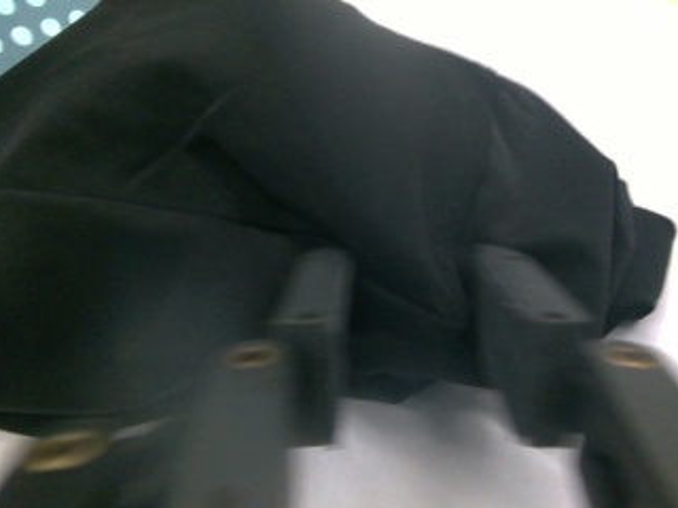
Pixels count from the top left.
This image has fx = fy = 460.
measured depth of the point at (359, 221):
9.5 centimeters
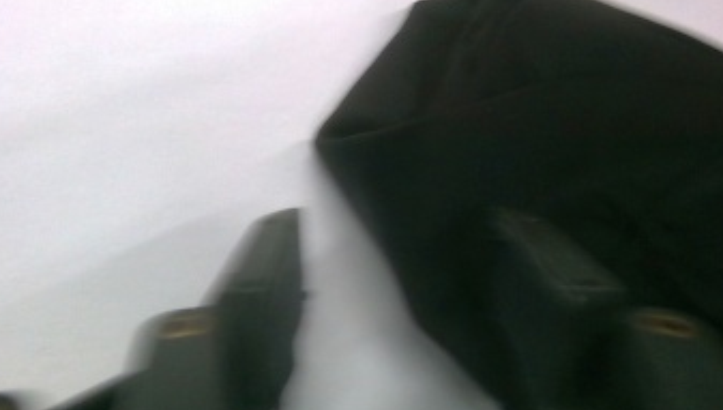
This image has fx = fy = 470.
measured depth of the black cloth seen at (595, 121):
16.9 centimeters
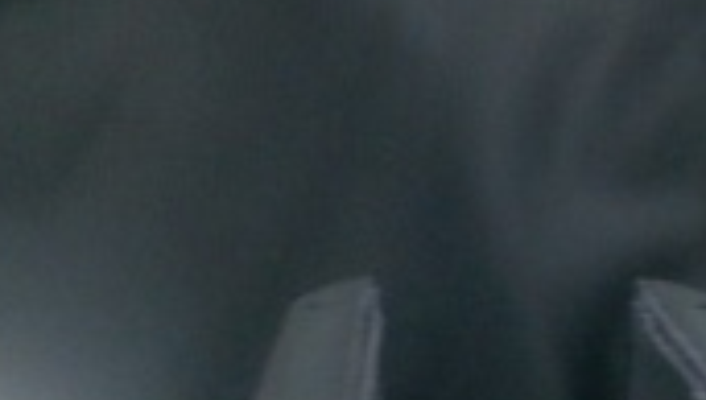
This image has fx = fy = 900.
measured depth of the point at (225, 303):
12.3 centimeters
